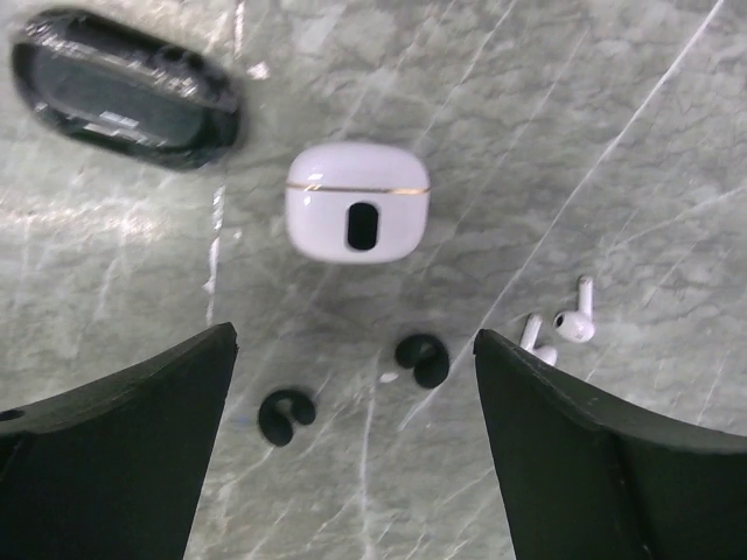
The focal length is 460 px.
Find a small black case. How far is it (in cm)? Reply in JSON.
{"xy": [114, 88], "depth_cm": 13.6}
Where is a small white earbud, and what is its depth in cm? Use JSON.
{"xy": [574, 326], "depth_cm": 21.8}
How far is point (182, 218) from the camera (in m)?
0.176
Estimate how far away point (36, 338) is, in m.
0.181
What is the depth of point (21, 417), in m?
0.080
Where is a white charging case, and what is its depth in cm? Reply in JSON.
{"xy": [356, 195], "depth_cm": 16.2}
